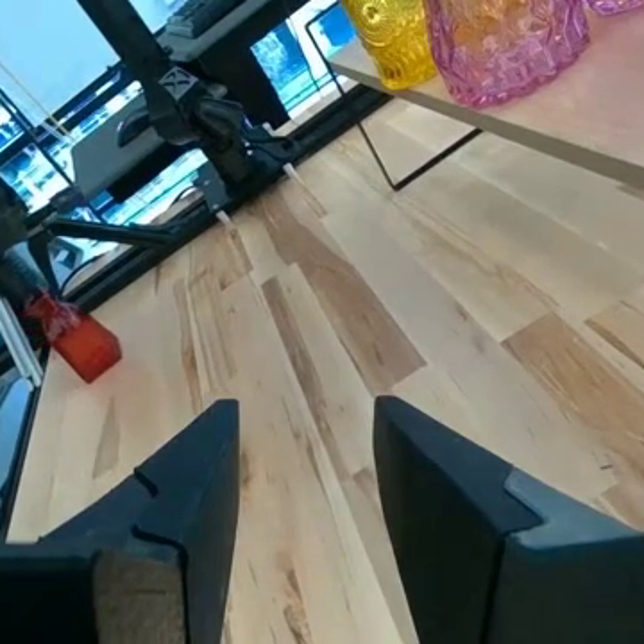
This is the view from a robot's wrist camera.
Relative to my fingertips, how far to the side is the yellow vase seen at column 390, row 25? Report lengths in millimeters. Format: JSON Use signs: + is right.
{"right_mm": 69}
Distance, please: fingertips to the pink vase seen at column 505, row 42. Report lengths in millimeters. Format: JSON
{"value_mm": 239}
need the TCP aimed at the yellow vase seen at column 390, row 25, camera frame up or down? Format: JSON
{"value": "up"}
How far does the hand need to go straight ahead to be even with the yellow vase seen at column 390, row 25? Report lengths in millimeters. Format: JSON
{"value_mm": 286}
